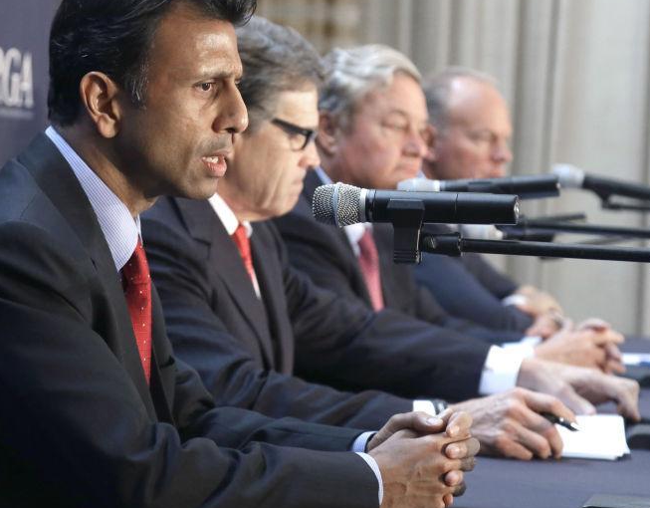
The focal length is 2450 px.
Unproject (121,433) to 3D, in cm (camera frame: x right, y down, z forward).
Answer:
(-26, 23, 310)

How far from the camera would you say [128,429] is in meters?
3.11

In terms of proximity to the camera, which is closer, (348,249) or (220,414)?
(220,414)

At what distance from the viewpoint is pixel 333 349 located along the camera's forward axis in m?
6.30

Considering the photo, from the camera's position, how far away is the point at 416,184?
14.7 feet

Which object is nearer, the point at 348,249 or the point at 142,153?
the point at 142,153

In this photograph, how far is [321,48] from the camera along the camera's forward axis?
10882mm

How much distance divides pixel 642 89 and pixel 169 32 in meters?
8.07

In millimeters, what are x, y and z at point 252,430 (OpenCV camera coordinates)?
(-120, 291, 4036)

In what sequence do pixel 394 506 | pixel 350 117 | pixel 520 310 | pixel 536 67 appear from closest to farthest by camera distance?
pixel 394 506, pixel 350 117, pixel 520 310, pixel 536 67

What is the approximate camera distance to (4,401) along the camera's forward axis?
10.2ft

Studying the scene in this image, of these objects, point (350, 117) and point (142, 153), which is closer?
point (142, 153)

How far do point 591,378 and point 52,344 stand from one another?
2542 mm

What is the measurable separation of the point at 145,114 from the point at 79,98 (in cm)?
10

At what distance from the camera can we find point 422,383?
20.0 feet

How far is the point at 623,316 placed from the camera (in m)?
11.7

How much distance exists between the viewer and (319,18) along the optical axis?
10.9 m

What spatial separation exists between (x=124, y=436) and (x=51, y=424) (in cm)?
9

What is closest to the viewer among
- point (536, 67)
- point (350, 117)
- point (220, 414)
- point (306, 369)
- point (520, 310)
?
point (220, 414)

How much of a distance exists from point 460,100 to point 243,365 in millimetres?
4934

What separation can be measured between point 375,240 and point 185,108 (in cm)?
410

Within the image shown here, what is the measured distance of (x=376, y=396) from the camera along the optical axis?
4875mm

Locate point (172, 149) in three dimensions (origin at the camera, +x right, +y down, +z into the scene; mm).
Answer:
(-232, -159, 3732)
